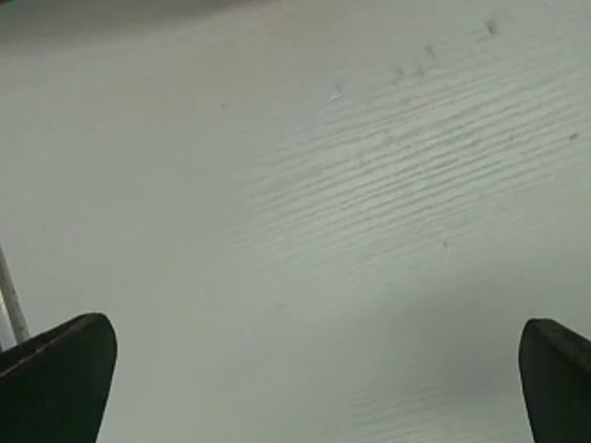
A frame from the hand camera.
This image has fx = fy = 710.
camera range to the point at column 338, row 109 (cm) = 34.2
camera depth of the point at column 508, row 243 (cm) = 32.0
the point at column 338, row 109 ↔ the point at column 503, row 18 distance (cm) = 8.6
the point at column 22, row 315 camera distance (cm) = 39.1
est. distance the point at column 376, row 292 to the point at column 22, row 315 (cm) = 19.6
